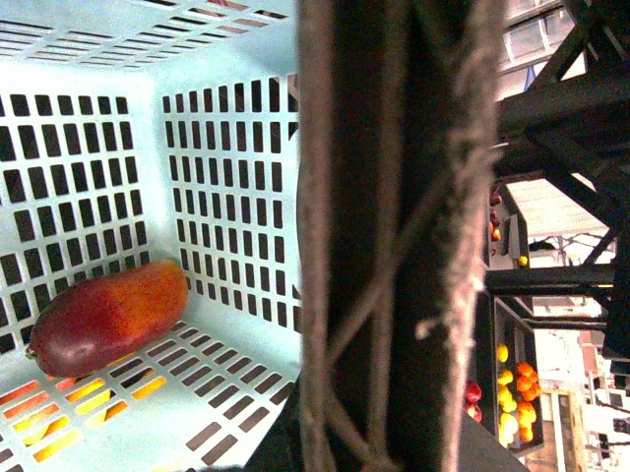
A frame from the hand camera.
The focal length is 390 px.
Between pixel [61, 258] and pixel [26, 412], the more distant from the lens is pixel [61, 258].
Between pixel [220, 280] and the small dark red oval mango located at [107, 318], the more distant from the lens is pixel [220, 280].
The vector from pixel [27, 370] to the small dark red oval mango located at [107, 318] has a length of 0.06 meters.
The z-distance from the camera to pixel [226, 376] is 0.28 meters.
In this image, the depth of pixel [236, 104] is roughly 0.26 meters.
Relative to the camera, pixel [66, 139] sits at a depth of 0.26 meters.
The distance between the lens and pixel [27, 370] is 0.26 meters.
